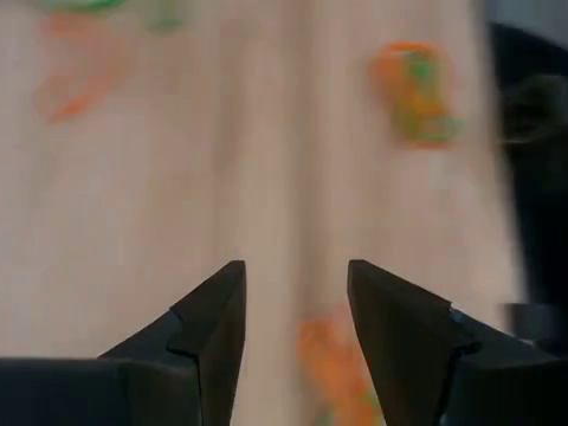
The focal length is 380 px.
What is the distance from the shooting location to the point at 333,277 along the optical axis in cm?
24.6

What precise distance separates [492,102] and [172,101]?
0.272 metres

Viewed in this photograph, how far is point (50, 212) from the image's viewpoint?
0.652 ft

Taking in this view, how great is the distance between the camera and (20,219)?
0.632 ft

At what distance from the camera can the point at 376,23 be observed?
318 millimetres

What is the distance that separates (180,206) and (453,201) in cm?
20.3

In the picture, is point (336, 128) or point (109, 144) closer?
point (109, 144)

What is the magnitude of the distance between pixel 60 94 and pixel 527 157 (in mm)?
343

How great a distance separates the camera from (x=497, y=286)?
0.290 meters

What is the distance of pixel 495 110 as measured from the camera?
0.339 meters

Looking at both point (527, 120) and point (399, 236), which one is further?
point (527, 120)

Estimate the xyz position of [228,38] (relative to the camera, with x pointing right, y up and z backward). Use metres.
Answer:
(-0.039, 0.122, -0.266)

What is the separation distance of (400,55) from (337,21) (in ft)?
0.191

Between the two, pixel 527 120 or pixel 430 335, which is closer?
pixel 430 335

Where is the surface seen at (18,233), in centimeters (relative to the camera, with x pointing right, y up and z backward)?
(-13.9, -1.1, -19.1)

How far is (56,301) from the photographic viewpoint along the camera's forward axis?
189mm

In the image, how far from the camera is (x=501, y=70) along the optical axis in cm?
35.7
